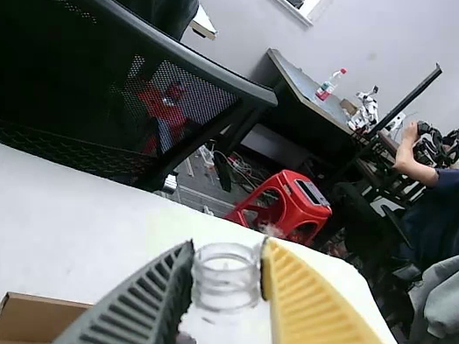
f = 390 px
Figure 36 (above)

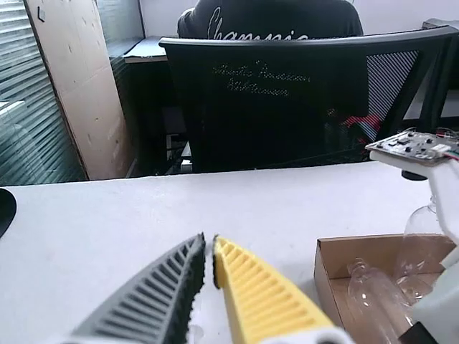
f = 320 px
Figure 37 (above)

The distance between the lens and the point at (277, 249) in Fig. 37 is 1.3 ft.
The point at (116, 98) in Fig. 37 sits 5.4 ft from the camera.
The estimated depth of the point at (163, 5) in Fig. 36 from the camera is 2.4 ft.
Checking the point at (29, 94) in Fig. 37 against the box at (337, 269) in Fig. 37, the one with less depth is the box at (337, 269) in Fig. 37.
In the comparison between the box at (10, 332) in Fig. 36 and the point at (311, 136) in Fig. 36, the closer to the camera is the box at (10, 332) in Fig. 36.
